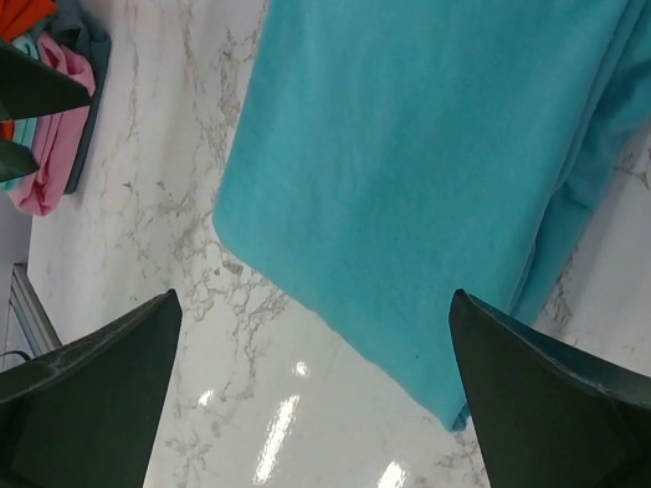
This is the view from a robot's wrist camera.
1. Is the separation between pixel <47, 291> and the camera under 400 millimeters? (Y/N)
N
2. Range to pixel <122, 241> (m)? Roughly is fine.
approx. 0.49 meters
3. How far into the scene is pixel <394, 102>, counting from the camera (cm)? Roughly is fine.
approx. 21 centimeters
